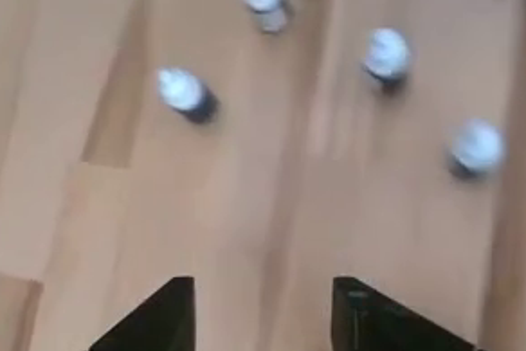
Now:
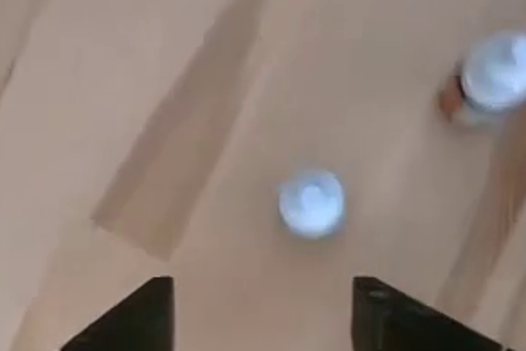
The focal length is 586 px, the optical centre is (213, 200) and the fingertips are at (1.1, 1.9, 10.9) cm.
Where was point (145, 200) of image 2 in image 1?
[108, 138]
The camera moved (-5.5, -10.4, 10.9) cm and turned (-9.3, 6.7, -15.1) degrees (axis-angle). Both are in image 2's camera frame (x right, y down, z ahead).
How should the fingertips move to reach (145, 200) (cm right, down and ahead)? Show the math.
Match in image 1: (108, 138)
Lens distortion: small
Without the rotation = (108, 138) rotated by (9.3, -6.7, 15.1) degrees = (65, 1)
Parallax in y = 1 − 200 = -199 px
Pixels from centre = 1 − 200 = -199 px
Depth = (focal length × move down − pixels from centre × move ahead) ÷ parallax = (586 × (-10.4) − (-199) × 10.9) ÷ (-199) = (-6094.4 − (-2169.1)) ÷ (-199) = -3925.3 ÷ (-199) = 19.7 cm
Right of the camera = (x − centre x) × depth ÷ focal length = (145 − 213) × 19.7 ÷ 586 = -2.3 cm
Down from the camera = (y − centre y) × depth ÷ focal length = (200 − 200) × 19.7 ÷ 586 = 0.0 cm
From the fingertips = (right, down, depth) − fingertips = (-2.3, 0.0, 19.7) − (1.1, 1.9, 10.9) = (-3.4, -1.9, 8.8) cm
Between the fingers? no
